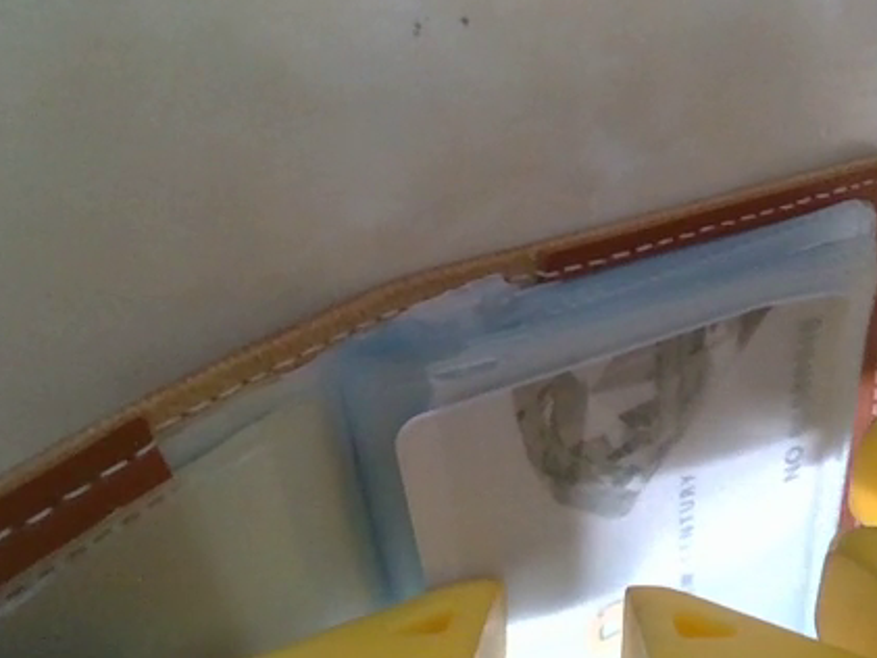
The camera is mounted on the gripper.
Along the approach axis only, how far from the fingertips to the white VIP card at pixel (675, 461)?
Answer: 1.0 cm
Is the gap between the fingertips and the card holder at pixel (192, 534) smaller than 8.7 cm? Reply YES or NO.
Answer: YES
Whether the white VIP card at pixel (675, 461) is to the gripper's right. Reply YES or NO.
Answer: YES
